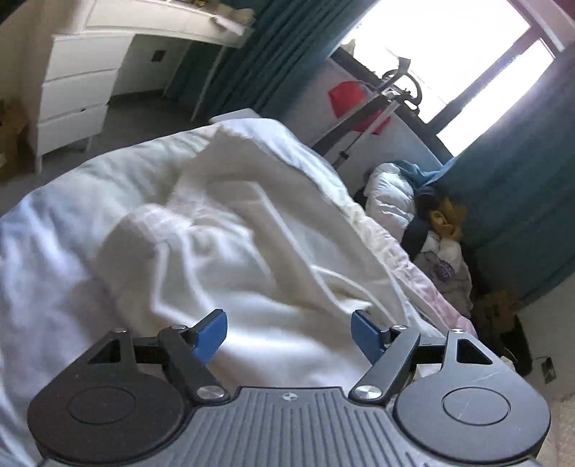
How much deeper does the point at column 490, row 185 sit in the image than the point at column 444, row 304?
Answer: 59.3 centimeters
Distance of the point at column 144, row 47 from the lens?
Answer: 108.3 centimeters
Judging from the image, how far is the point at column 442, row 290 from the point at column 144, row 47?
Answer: 214.2 centimeters
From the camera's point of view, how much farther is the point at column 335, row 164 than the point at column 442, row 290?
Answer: 19.0 centimeters
